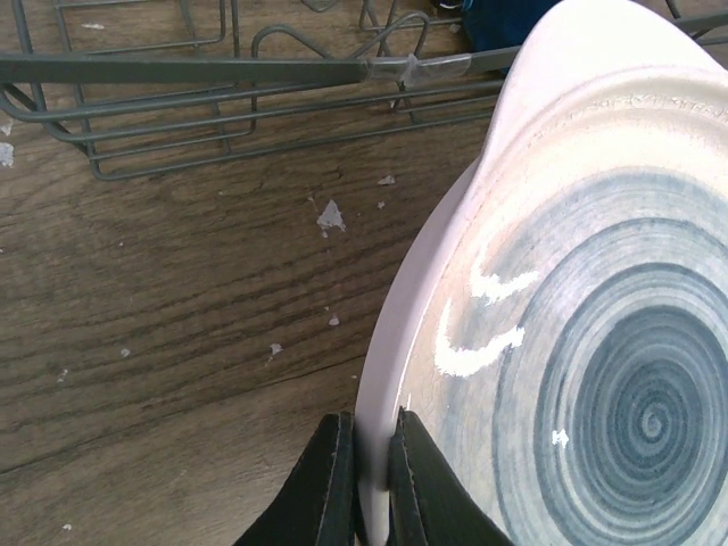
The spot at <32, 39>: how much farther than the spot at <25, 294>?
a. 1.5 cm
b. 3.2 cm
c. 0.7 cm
b

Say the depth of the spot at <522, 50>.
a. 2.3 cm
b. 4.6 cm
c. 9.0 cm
c

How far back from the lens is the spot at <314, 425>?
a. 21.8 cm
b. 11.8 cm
a

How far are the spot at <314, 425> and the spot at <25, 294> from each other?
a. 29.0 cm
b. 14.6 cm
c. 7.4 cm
b

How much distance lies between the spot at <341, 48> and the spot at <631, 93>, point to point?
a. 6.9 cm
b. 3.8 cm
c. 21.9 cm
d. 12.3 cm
c

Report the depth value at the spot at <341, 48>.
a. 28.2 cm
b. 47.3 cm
a

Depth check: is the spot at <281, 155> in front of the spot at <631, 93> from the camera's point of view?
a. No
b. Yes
a

